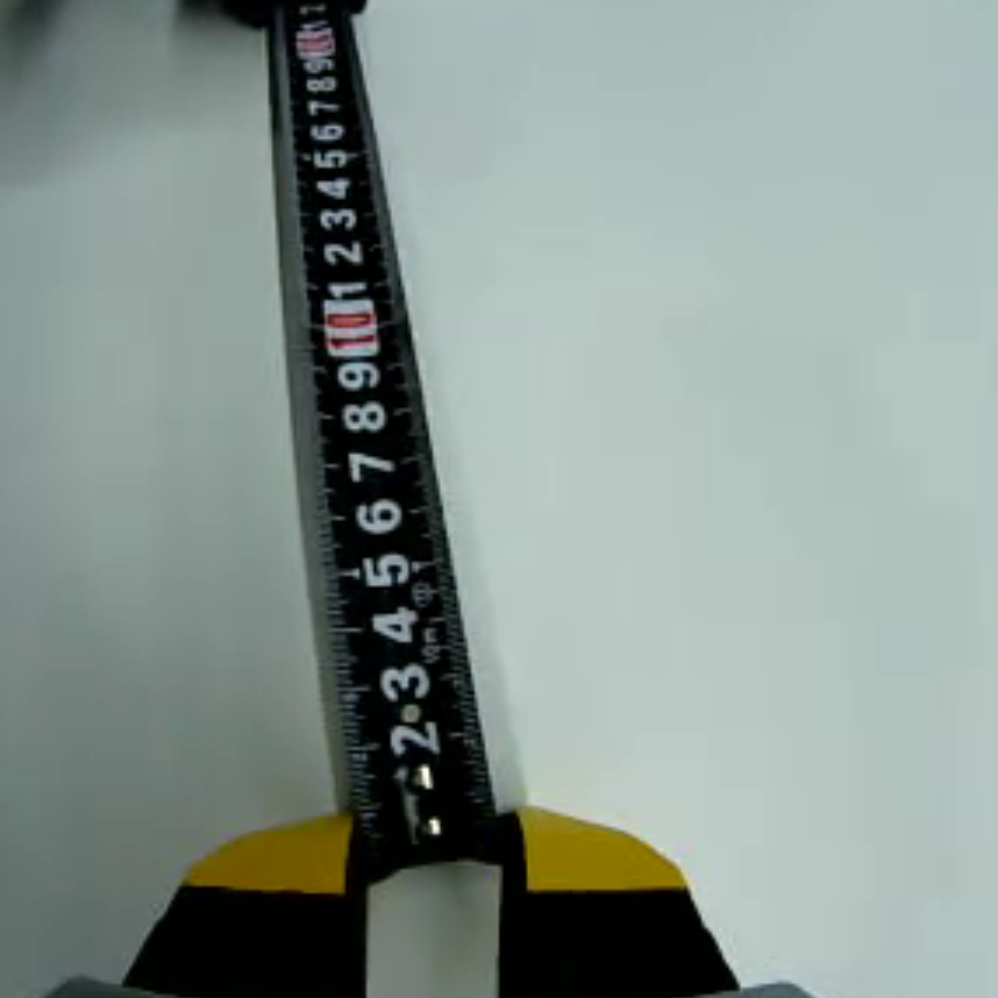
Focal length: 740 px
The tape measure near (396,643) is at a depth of 11.8 cm.
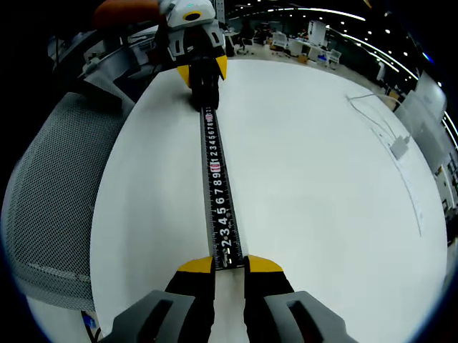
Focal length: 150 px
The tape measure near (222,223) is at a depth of 12.9 cm.
